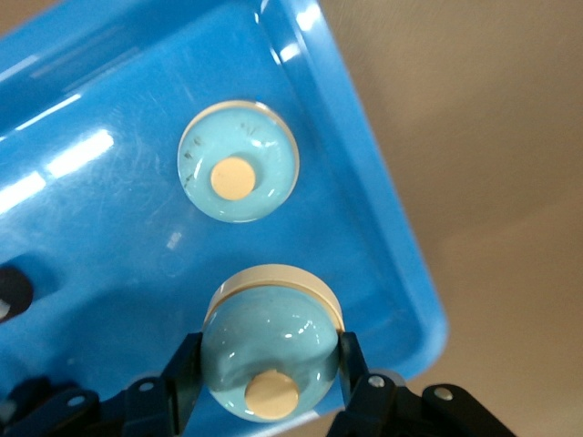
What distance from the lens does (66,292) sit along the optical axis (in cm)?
22.3

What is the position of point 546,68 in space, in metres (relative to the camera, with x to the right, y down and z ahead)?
(0.136, -0.082, 0.188)

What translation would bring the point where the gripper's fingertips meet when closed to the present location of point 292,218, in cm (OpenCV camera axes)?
(1.0, -6.0, 4.7)

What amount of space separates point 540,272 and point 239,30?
0.241 m

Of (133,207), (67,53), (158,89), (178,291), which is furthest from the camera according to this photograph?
(178,291)

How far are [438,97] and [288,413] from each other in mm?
171

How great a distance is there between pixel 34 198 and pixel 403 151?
213mm

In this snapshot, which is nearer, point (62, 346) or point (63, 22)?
point (63, 22)

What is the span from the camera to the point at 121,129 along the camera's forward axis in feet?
0.619

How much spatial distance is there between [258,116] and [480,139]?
129 millimetres

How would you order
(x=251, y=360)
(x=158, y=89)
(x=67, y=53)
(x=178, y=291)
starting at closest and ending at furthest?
(x=251, y=360) → (x=67, y=53) → (x=158, y=89) → (x=178, y=291)

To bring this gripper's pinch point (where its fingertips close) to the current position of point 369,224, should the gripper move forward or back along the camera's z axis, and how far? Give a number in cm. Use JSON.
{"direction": "forward", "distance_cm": 3.1}

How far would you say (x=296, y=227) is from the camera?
213mm

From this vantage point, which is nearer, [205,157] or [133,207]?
[205,157]

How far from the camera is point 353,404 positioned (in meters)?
0.098

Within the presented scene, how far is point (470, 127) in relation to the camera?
19.8 centimetres

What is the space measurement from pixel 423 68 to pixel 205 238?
0.508 ft

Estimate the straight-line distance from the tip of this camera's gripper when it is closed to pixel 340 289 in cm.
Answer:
7.9

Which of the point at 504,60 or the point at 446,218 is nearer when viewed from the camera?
the point at 504,60

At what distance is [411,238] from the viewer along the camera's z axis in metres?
0.184

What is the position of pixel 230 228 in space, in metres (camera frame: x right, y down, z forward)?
(-0.038, 0.005, 0.212)

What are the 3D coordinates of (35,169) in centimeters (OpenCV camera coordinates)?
(-14.3, -2.8, 19.4)

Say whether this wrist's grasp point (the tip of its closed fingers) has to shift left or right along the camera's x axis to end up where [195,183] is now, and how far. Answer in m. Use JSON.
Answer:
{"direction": "left", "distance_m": 0.035}

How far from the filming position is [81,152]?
0.629ft

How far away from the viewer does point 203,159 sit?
160mm

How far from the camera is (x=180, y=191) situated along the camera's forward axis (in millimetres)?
202

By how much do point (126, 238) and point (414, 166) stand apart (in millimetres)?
177
